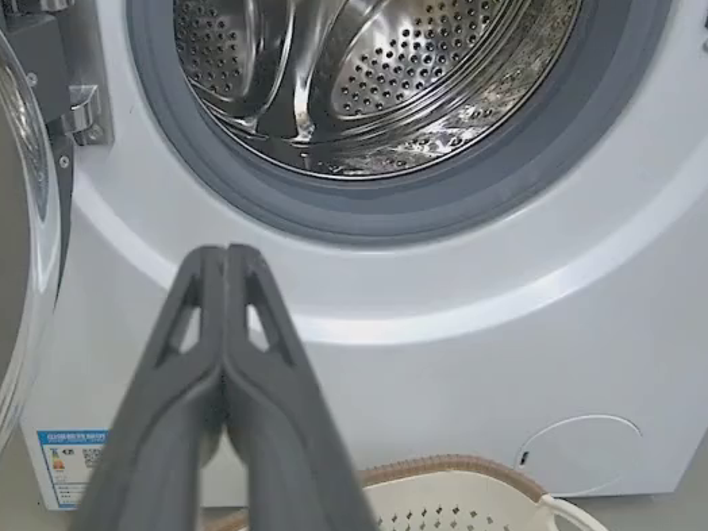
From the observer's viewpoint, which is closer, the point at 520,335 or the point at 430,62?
the point at 520,335

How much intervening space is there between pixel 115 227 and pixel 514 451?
402mm

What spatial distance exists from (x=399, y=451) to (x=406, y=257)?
0.633 ft

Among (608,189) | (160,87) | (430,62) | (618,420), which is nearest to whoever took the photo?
(160,87)

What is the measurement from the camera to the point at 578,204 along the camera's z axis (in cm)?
50.8

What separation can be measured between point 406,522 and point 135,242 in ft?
1.017

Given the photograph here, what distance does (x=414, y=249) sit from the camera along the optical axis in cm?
51.1

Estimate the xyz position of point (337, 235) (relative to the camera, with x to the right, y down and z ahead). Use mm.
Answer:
(-14, -22, 495)

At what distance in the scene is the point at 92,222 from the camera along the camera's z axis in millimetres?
440

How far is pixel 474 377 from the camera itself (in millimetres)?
566

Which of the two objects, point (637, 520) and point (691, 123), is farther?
point (637, 520)

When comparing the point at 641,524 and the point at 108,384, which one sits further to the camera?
the point at 641,524

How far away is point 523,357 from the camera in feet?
1.840

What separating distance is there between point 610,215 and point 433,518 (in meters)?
0.274

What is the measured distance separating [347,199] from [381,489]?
22.9 centimetres

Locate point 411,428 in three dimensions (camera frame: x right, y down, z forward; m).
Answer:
(0.046, 0.140, 0.591)

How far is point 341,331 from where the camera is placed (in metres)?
0.530

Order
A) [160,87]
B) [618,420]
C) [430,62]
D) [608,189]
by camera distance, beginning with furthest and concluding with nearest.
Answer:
[430,62] → [618,420] → [608,189] → [160,87]

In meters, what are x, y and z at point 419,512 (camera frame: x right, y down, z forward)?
(0.049, 0.199, 0.557)

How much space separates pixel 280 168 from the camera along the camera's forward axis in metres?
0.491

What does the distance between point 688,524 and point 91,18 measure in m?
0.701

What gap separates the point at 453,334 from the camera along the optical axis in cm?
53.7

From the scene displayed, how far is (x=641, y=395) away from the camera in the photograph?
23.81 inches
